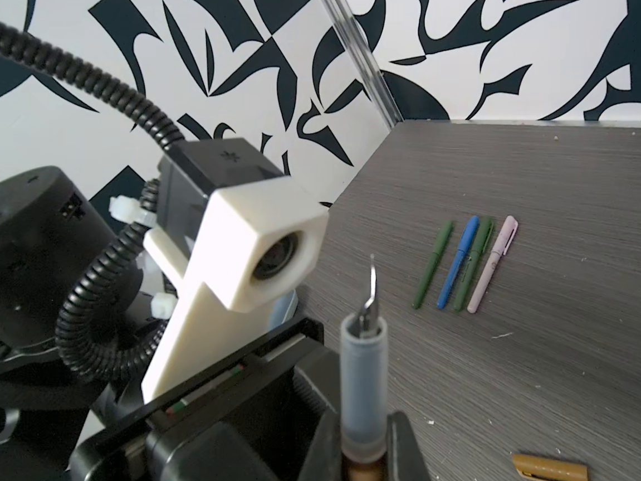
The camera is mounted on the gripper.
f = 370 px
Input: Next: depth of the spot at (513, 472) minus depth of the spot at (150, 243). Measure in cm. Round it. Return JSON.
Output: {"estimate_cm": 20}
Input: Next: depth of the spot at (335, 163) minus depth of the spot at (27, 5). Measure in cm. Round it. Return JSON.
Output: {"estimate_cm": 31}
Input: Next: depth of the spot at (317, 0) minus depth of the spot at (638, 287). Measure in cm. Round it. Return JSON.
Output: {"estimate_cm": 37}
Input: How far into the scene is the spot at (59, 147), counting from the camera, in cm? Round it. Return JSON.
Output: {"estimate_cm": 57}
